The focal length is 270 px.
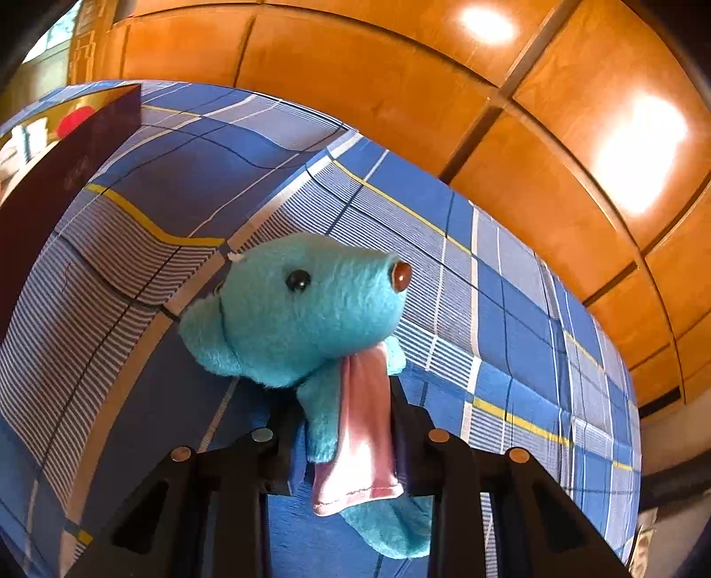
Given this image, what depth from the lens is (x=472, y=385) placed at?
16.6cm

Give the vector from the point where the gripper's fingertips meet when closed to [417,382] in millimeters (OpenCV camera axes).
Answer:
(38, 5, 22)

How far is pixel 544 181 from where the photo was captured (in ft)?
0.955

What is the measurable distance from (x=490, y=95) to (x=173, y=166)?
37.2 cm

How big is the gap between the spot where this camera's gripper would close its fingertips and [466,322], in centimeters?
11.5

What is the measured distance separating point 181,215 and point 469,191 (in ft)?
1.235

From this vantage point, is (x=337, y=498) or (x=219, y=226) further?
(x=219, y=226)

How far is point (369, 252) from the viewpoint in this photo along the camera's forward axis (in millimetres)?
83

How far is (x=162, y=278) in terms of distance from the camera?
0.120 meters

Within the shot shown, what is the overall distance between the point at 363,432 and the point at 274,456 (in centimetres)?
3.0

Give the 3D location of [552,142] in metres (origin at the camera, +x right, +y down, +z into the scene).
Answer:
(0.280, -0.232, 0.246)

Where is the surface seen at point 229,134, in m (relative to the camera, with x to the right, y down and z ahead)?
(-0.119, -0.175, 0.211)

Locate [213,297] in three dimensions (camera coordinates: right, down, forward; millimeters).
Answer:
(-52, -5, 94)

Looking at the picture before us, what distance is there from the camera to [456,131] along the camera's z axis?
297mm

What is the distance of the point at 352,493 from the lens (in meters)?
0.078

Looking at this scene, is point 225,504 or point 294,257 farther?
point 294,257

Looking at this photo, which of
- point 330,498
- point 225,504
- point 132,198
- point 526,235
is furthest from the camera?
point 526,235

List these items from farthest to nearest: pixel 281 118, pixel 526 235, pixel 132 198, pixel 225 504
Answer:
pixel 526 235, pixel 281 118, pixel 132 198, pixel 225 504

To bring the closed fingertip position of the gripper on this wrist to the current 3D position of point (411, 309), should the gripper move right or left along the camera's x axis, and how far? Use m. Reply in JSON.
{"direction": "right", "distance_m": 0.040}

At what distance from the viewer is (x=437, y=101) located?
272mm

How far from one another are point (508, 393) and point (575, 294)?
0.395 metres

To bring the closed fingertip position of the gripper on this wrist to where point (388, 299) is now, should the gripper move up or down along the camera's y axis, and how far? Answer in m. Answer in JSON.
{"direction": "up", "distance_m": 0.040}

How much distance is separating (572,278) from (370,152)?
0.419 metres

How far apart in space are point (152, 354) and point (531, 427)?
257 millimetres

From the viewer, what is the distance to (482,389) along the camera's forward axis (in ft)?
0.553

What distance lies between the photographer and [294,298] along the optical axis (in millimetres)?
84

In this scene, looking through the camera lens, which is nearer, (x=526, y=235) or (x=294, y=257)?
(x=294, y=257)
